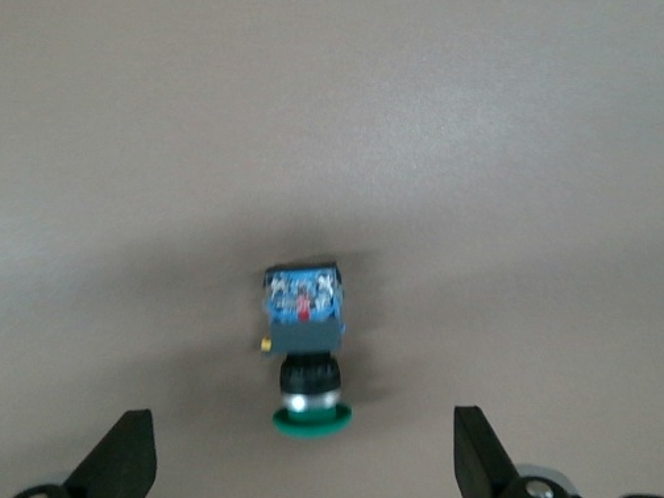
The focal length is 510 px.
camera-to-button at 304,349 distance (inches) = 9.3
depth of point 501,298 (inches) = 10.0
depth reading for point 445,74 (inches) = 9.6
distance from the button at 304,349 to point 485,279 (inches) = 3.8
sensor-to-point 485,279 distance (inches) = 10.0
